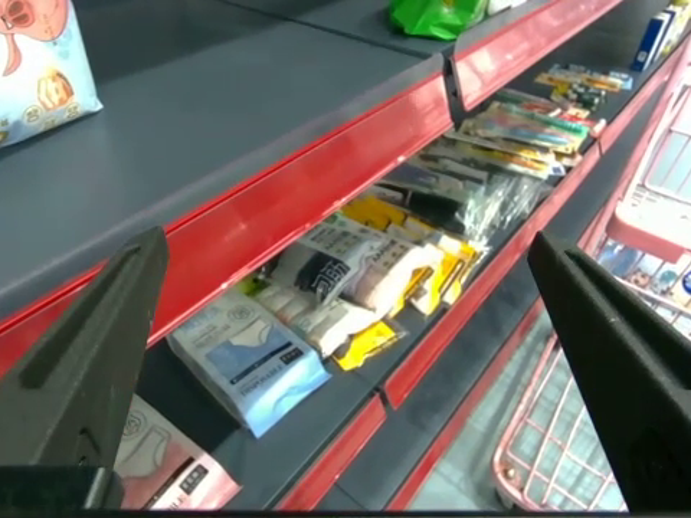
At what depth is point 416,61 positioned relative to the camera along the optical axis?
1.068 ft

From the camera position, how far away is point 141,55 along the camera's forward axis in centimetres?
31.9

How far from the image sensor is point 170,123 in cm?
24.5

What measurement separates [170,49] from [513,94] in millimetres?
1009

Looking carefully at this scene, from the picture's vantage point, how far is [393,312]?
0.67 metres

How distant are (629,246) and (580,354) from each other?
0.49 meters

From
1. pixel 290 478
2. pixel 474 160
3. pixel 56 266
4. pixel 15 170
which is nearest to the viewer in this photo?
pixel 56 266

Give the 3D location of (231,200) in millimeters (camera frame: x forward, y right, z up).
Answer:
(211, -52, 26)

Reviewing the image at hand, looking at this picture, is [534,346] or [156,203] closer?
[156,203]

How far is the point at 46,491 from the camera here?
0.196ft

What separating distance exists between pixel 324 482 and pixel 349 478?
349 mm

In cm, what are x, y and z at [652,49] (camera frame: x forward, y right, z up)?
(134.4, 84.0, 57.3)

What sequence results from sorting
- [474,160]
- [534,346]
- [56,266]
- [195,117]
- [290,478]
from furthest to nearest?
[534,346] → [474,160] → [290,478] → [195,117] → [56,266]

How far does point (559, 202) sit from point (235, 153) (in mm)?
813

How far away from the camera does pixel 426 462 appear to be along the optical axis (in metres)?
0.92

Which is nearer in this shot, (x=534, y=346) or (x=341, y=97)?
(x=341, y=97)

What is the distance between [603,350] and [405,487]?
2.876ft

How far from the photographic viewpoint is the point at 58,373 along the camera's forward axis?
0.259ft

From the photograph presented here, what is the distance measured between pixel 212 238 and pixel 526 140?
91.4cm

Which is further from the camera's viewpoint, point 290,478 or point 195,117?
point 290,478

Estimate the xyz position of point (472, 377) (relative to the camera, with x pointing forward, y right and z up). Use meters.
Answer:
(1.026, 0.274, -0.256)

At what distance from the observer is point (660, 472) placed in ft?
0.28

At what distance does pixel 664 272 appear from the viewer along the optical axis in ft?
1.80
